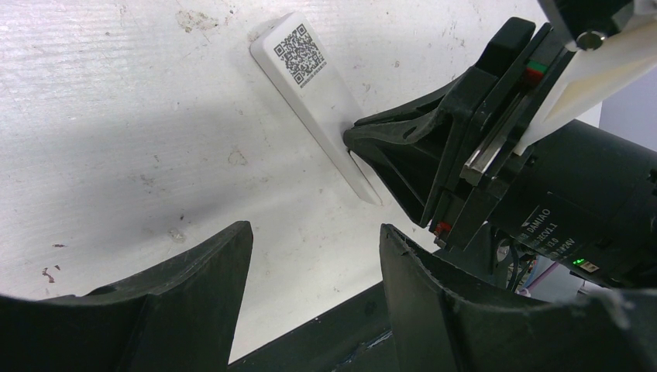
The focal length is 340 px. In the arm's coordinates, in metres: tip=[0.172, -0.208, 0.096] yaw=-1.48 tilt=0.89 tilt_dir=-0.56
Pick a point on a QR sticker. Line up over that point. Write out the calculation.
QR sticker: at (297, 52)
Where the gripper would land: (239, 192)
Error right in the picture ~ 0.032 m
Error up in the picture ~ 0.085 m
Picture right, in the arm's axes = (cos(yaw), sin(yaw)) = (cos(-1.48), sin(-1.48)) = (0.091, -0.996)
Picture up, in the arm's axes = (-sin(yaw), cos(yaw)) = (0.996, 0.091)
Move = error right * picture right + error up * picture up = 0.032 * (0.091, -0.996) + 0.085 * (0.996, 0.091) = (0.088, -0.024) m
New position = tip + move = (0.172, -0.208) + (0.088, -0.024) = (0.260, -0.232) m
Length of the move = sqrt(0.088**2 + (-0.024)**2) = 0.091 m
Lined up before moving (within 0.02 m)? 0.091 >= 0.02, so no
